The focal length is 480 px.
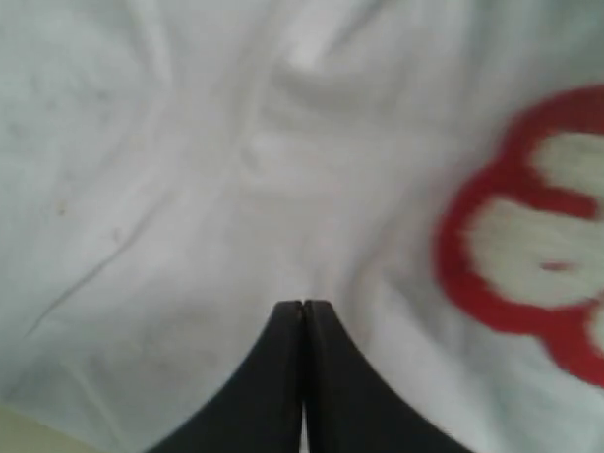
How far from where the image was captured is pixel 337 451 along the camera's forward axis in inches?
2.42

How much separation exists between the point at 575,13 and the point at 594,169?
1.67 inches

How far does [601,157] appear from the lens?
5.29 inches

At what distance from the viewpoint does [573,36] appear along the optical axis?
12.5 centimetres

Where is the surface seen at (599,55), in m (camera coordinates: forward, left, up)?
(0.125, -0.077, 0.044)

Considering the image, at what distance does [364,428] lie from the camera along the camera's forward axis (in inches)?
2.67

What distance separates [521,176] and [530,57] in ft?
0.108

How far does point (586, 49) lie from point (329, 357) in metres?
0.105

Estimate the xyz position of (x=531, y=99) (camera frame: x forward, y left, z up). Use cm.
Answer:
(13.3, -6.3, 3.5)

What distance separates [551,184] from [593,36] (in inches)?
1.58

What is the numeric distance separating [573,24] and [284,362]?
0.111 m

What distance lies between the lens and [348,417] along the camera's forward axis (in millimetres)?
71

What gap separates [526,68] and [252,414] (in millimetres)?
114

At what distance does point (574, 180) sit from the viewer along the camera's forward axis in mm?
138

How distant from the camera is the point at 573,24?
0.124m

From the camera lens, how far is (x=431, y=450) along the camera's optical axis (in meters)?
0.063

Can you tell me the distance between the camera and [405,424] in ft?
0.228

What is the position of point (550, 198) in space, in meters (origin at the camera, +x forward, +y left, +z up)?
(0.141, -0.072, 0.008)
